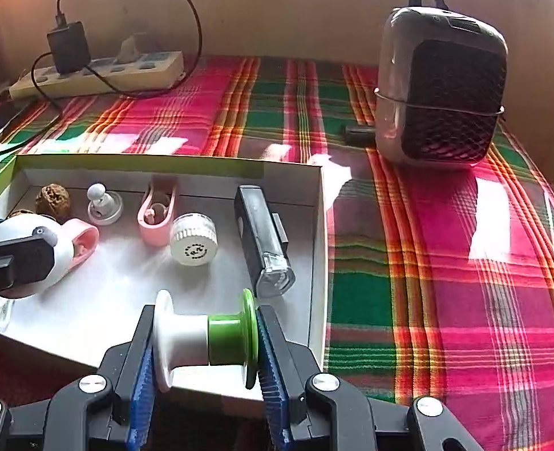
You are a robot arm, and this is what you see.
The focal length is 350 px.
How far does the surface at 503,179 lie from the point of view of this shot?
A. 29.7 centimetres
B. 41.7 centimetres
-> A
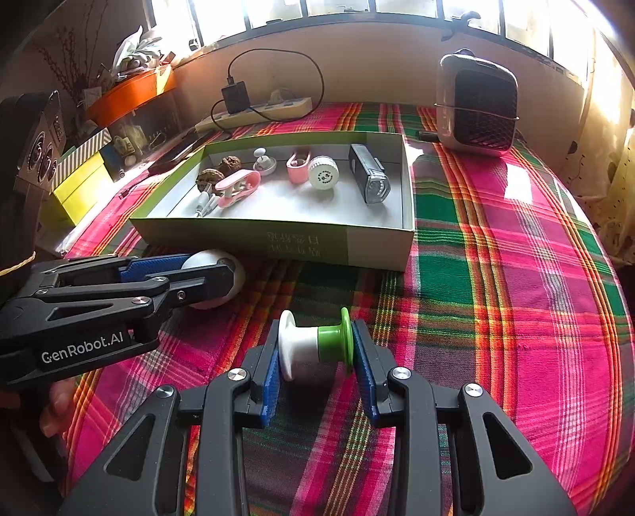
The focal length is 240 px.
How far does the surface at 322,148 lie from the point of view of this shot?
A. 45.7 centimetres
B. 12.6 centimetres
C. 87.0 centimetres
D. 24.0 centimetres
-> D
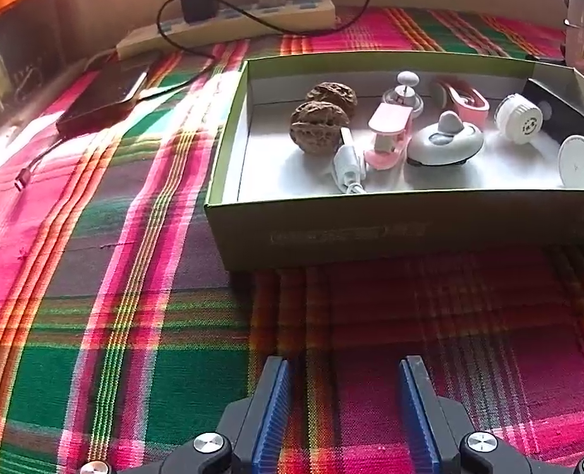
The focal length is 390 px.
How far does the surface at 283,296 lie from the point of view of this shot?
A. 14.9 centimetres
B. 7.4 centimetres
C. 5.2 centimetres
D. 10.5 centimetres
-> A
